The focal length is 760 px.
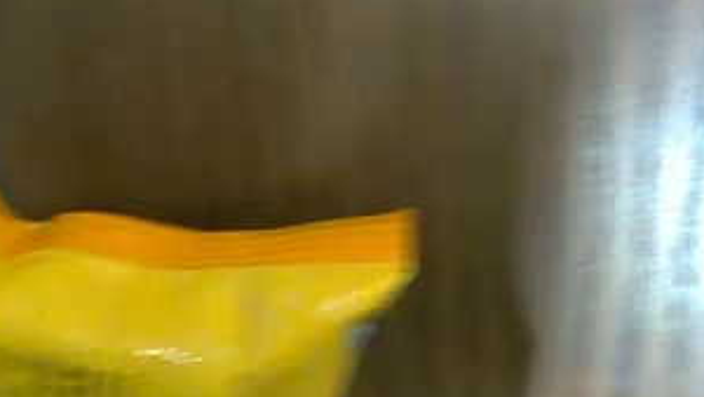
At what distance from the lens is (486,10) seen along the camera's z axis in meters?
0.095

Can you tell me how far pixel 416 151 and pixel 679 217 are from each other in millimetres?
33

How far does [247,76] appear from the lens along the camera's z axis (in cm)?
9.8

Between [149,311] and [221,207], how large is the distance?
22 mm

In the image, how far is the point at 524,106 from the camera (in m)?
0.099

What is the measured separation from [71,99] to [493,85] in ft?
0.181

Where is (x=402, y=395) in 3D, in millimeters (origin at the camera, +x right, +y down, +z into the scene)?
(7, 29, 114)

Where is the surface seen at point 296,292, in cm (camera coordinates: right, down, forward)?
(-0.7, 1.1, 9.0)

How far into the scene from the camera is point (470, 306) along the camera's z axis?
109 mm

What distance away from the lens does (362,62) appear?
3.84 inches

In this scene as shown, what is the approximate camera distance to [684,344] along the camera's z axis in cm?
11.0

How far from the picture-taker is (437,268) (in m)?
0.107

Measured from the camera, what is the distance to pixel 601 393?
113mm

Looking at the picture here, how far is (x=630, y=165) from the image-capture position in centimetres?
10.2

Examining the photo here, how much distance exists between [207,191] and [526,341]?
1.90 inches

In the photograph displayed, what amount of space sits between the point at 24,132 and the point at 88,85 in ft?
0.040

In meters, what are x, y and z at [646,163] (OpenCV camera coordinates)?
(0.035, -0.004, 0.102)
